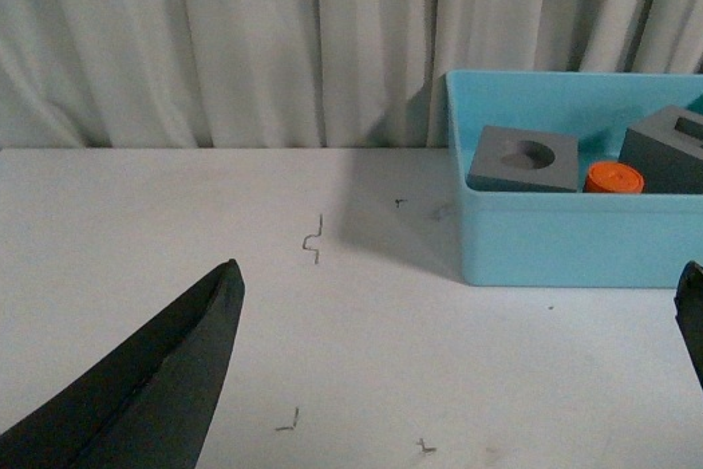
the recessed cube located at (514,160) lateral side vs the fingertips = right
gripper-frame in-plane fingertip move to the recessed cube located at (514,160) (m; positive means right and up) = (0.096, -0.176)
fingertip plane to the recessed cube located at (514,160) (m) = 0.339
